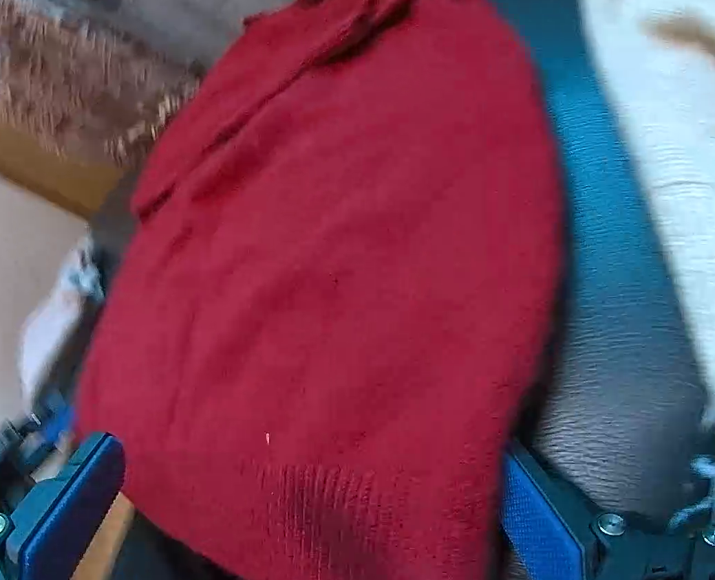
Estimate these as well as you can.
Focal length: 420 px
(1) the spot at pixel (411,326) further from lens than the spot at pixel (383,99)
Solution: no
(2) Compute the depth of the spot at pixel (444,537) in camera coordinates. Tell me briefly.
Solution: The range from the camera to the spot at pixel (444,537) is 0.101 m.
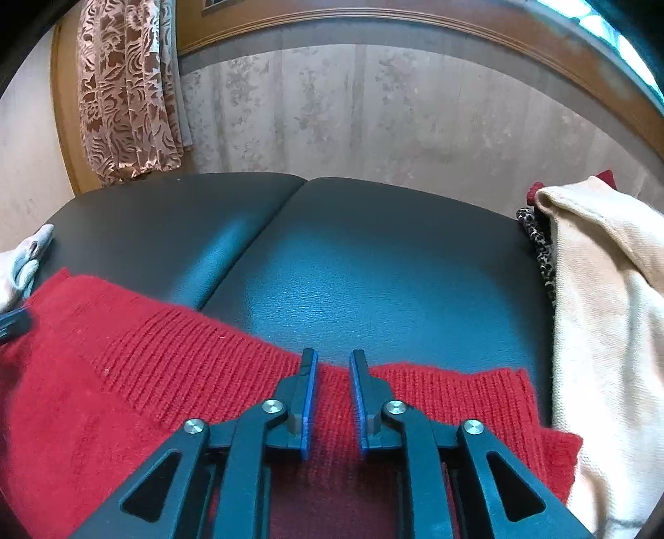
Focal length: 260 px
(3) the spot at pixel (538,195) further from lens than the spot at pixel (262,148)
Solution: no
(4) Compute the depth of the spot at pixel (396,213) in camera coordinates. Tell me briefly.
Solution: The range from the camera to the spot at pixel (396,213) is 0.287 m.
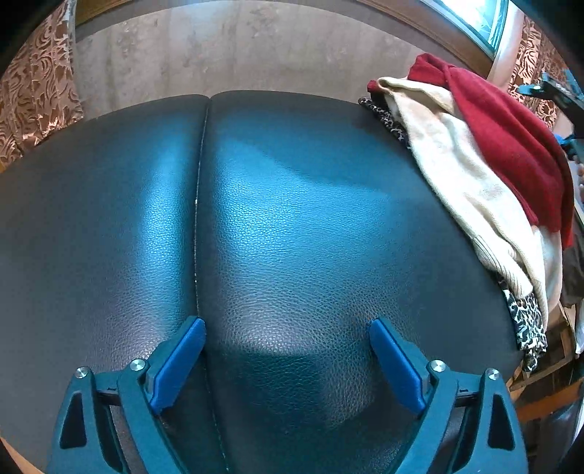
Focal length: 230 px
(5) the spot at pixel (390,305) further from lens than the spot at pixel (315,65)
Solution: no
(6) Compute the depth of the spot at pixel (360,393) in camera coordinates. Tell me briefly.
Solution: The range from the camera to the spot at pixel (360,393) is 0.103 m.
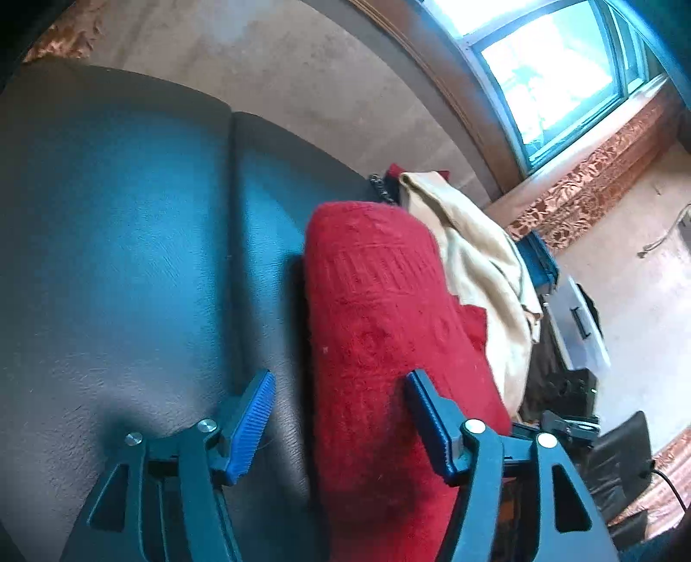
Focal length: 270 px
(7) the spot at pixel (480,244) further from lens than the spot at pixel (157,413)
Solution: yes
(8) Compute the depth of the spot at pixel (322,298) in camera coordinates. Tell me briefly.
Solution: The range from the camera to the spot at pixel (322,298) is 0.149 m.
